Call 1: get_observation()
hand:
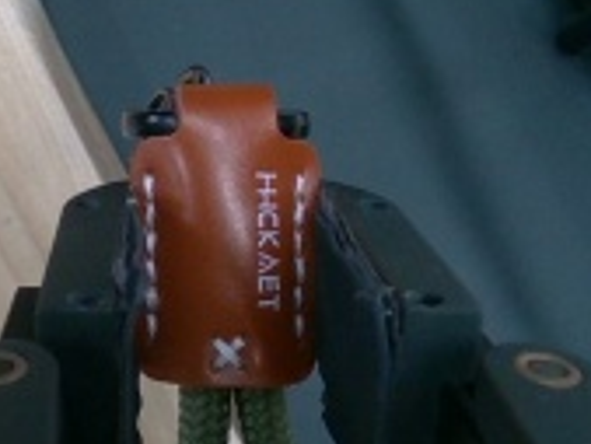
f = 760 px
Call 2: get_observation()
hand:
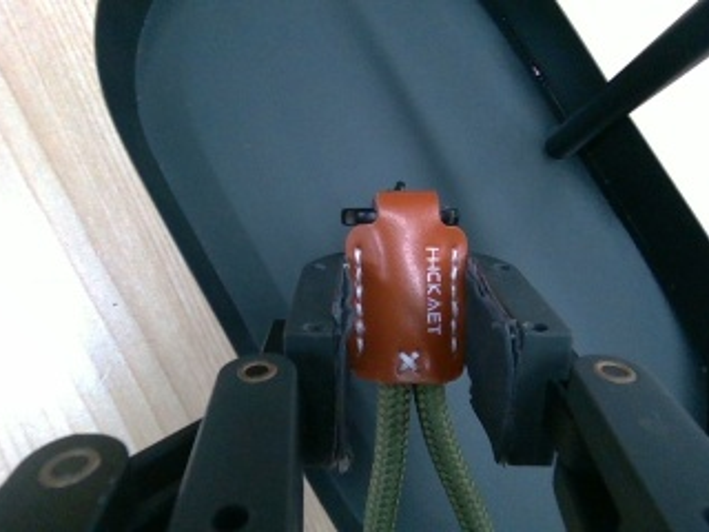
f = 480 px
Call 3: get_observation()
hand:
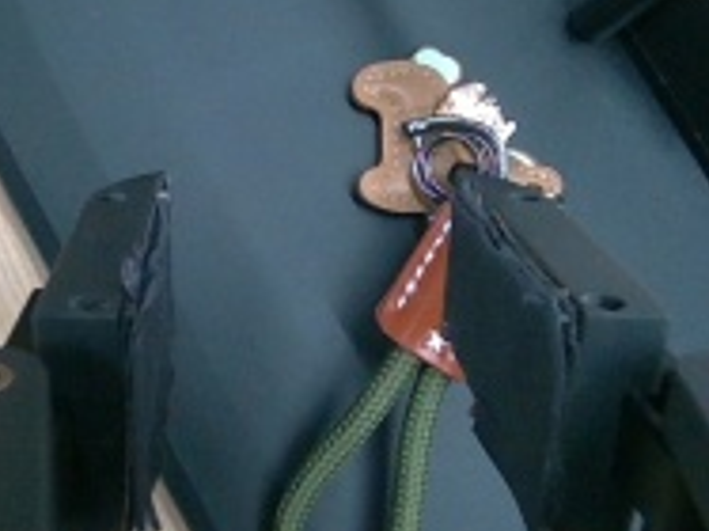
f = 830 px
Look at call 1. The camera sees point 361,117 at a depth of 237 mm.
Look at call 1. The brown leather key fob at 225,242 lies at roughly 93 mm from the camera.
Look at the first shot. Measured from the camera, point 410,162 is 238 mm away.
